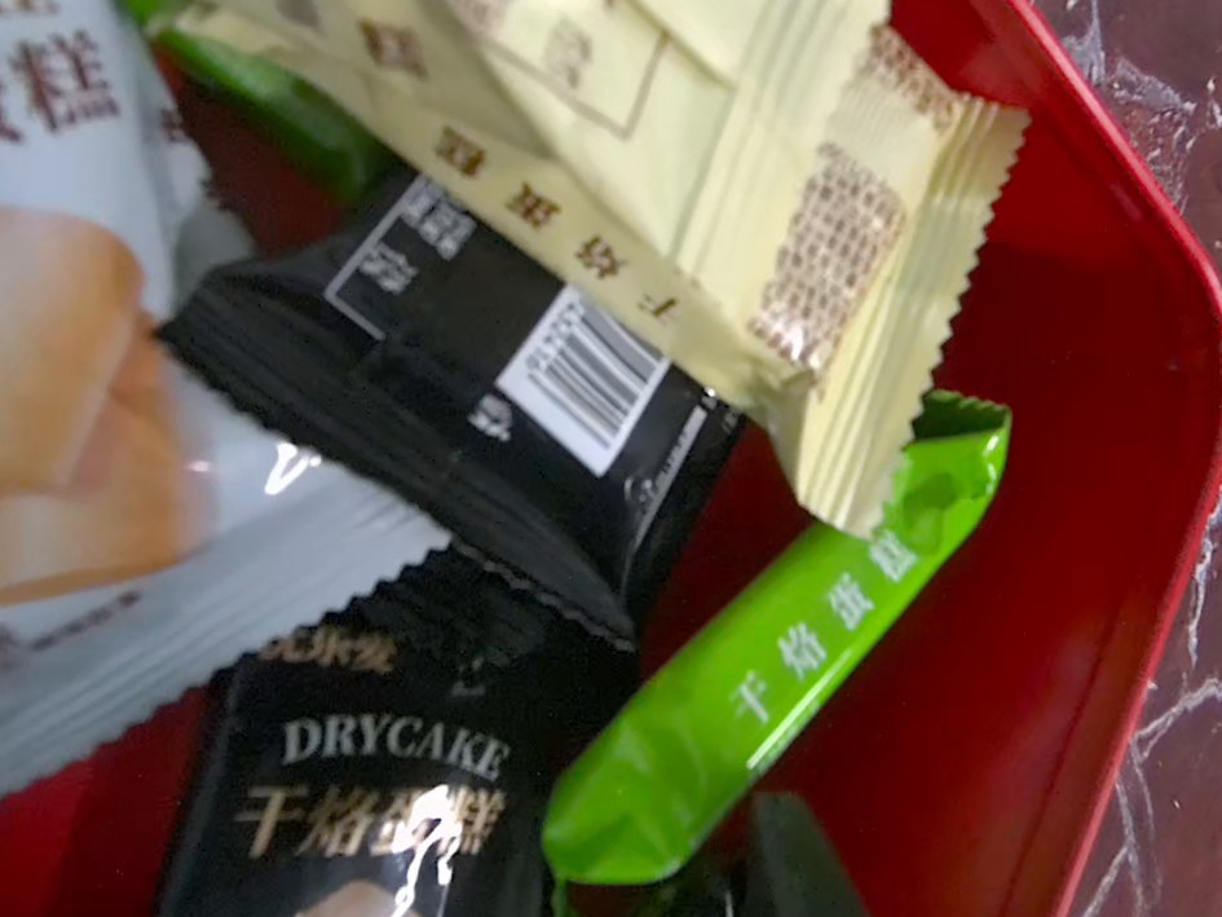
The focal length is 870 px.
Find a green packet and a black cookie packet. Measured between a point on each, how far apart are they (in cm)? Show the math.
Green packet: pixel (715, 714), depth ≈ 9.4 cm
Black cookie packet: pixel (406, 348), depth ≈ 8.5 cm
Offset across the image ≈ 4.8 cm
Depth offset = 9.4 - 8.5 = 0.9 cm
Total distance = √(offset across the image² + depth offset²) = √(4.8² + 0.9²) = 4.9 cm
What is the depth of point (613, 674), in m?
0.114
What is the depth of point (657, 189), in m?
0.059
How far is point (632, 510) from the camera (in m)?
0.095
